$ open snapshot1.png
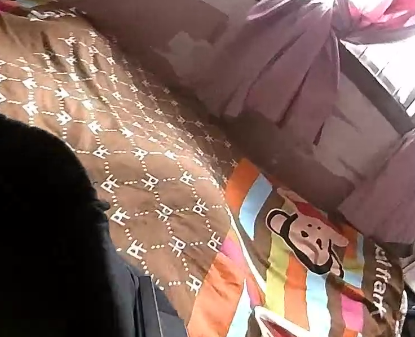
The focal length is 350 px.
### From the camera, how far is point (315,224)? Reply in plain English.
Point (315,224) lies at roughly 1.13 m from the camera.

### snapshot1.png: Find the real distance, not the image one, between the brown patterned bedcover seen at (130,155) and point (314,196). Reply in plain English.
The estimated distance from point (314,196) to the brown patterned bedcover seen at (130,155) is 0.87 m.

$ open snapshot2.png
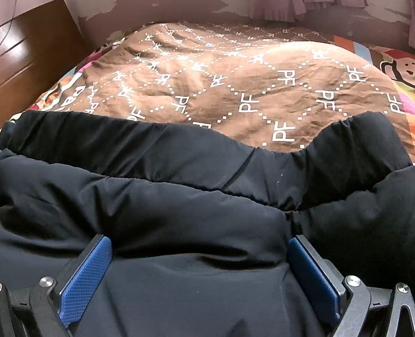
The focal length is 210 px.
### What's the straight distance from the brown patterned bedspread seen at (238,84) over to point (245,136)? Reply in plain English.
A straight line from the brown patterned bedspread seen at (238,84) to point (245,136) would be 0.09 m long.

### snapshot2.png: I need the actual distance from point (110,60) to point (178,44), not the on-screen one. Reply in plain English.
The estimated distance from point (178,44) to point (110,60) is 0.25 m.

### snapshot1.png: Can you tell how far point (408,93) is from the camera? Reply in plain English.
The depth of point (408,93) is 1.19 m.

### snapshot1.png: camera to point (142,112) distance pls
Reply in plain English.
Relative to the camera, point (142,112) sits at a depth of 0.91 m.

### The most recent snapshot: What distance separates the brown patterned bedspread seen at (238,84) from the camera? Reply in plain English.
The distance between the camera and the brown patterned bedspread seen at (238,84) comes out to 0.29 m.

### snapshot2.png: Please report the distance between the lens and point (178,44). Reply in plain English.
Point (178,44) is at a depth of 0.51 m.

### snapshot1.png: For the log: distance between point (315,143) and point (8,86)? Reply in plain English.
The estimated distance from point (8,86) to point (315,143) is 1.00 m.

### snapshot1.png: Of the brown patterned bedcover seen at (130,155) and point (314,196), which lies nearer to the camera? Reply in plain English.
When the brown patterned bedcover seen at (130,155) and point (314,196) are compared by distance to the camera, the closer is the brown patterned bedcover seen at (130,155).

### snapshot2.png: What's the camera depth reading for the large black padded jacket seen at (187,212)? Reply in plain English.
The large black padded jacket seen at (187,212) sits 0.10 m from the camera.

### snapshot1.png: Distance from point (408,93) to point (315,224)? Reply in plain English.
Going straight from point (315,224) to point (408,93) covers 0.66 m.

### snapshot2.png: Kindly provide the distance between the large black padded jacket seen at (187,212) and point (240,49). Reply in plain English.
The large black padded jacket seen at (187,212) and point (240,49) are 0.41 m apart.

